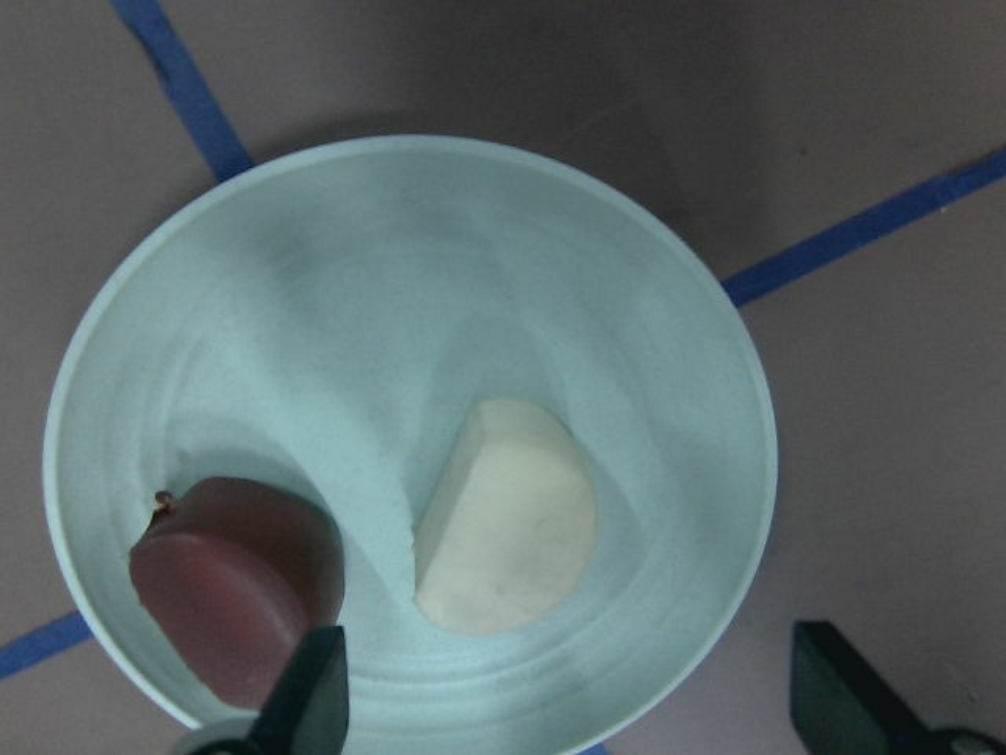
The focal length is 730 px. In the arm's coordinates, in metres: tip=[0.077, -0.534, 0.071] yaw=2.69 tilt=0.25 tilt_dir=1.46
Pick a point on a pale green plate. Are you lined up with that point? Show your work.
Pale green plate: pixel (302, 337)
Going straight down, the gripper lands at: (543, 557)
Error right in the picture ≈ -0.063 m
Error up in the picture ≈ 0.052 m
Picture right, in the arm's axes = (cos(yaw), sin(yaw)) = (cos(2.69), sin(2.69)) = (-0.900, 0.436)
Picture up, in the arm's axes = (-sin(yaw), cos(yaw)) = (-0.436, -0.900)
Move = error right · picture right + error up · picture up = -0.063 · (-0.900, 0.436) + 0.052 · (-0.436, -0.900) = (0.034, -0.074) m
New position = tip + move = (0.077, -0.534) + (0.034, -0.074) = (0.111, -0.608) m
Length of the move = √(0.034² + (-0.074)²) = 0.081 m
Lined up (within 0.02 m)? 0.081 ≥ 0.02, so no
